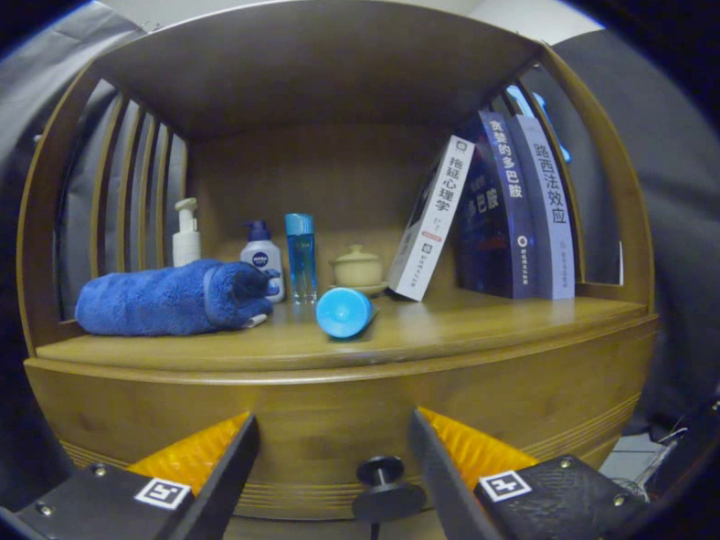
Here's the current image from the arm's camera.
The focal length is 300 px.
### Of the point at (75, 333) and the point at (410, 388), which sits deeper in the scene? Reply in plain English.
The point at (75, 333), it's more distant.

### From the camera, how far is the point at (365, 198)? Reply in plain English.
The depth is 0.527 m.

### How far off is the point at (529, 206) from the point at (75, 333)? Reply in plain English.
~0.509 m

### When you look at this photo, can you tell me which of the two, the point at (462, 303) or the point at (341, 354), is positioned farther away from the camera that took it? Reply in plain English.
It's the point at (462, 303).

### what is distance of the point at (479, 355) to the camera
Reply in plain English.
0.152 m, roughly.

